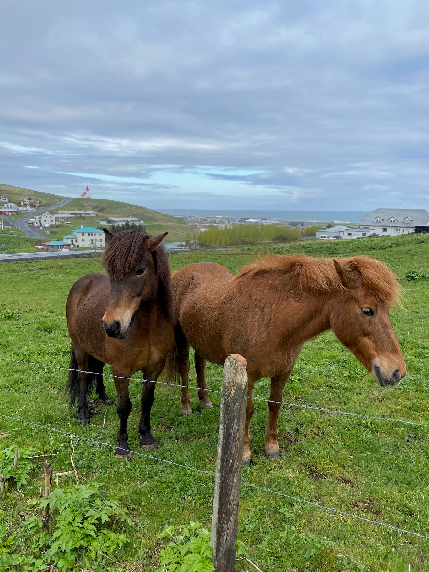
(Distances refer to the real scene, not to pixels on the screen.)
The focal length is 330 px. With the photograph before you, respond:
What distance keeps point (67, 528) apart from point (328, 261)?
3.38 meters

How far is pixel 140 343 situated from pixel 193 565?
2233 millimetres

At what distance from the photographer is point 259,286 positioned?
3.95 meters

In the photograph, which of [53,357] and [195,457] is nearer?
[195,457]

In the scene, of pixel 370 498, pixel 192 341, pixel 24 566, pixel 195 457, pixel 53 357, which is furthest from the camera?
pixel 53 357

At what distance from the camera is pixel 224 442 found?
2.13m

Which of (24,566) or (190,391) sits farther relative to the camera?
(190,391)

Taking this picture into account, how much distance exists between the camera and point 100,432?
4.54m

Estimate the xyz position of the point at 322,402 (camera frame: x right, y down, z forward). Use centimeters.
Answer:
(173, 188, 535)

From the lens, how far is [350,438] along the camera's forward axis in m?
4.32

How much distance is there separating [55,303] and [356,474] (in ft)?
42.9

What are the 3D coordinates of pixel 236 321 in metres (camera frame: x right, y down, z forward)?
(0.26, 0.43, 4.02)

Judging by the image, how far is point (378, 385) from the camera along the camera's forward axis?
5.98 metres

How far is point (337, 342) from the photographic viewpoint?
8320mm

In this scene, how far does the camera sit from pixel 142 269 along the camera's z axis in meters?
3.62

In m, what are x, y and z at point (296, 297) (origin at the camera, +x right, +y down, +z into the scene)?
(0.90, 0.13, 3.63)

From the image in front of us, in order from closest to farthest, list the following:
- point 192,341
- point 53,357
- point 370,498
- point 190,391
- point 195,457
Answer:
point 370,498, point 195,457, point 192,341, point 190,391, point 53,357

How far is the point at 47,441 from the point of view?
4.27m

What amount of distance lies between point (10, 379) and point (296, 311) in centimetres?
557

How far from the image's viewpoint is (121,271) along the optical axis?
3445 millimetres

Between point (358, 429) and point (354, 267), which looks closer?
point (354, 267)

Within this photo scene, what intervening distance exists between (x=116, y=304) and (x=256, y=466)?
2.49 meters

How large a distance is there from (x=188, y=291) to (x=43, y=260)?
32255 mm
